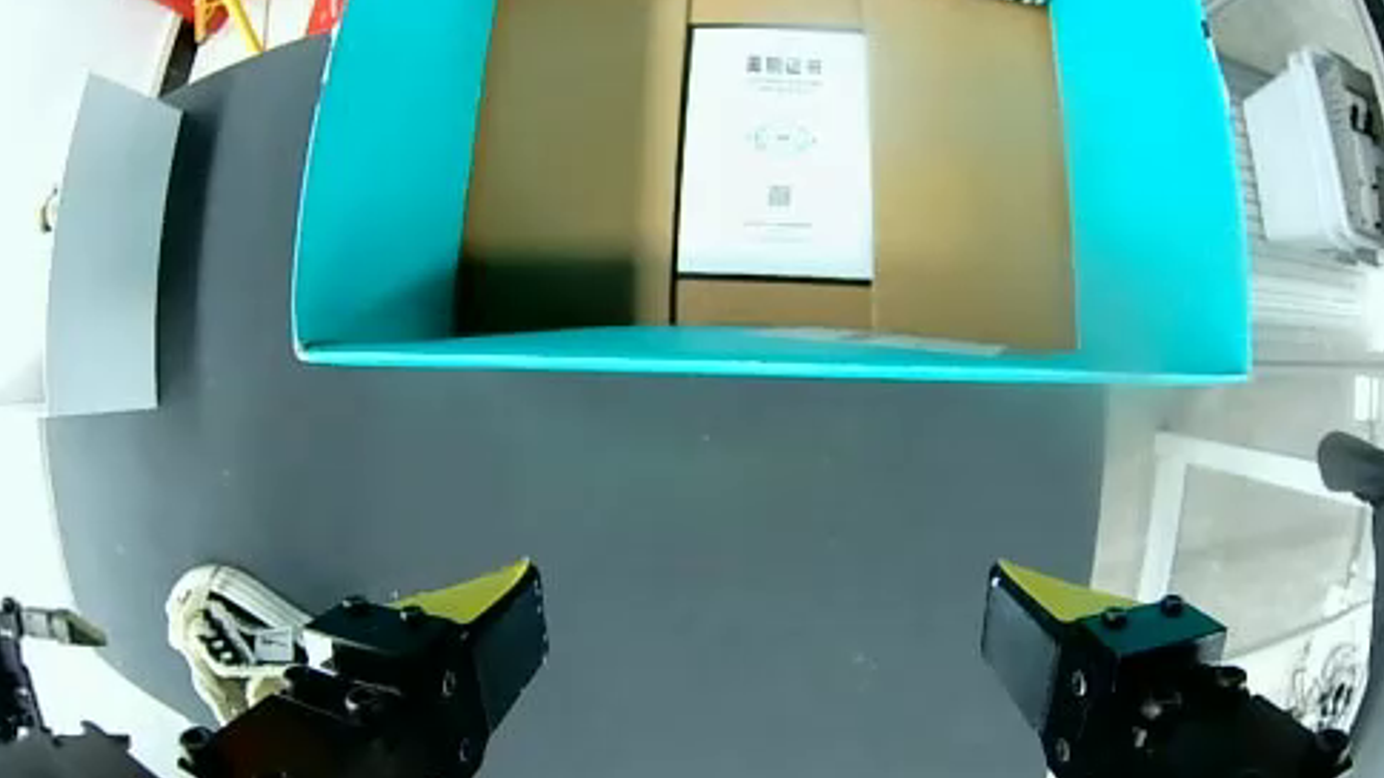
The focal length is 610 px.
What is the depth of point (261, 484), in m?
0.343
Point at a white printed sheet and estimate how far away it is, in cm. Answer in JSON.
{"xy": [773, 153], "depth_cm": 34.9}
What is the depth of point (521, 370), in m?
0.346
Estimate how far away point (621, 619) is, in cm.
34.9
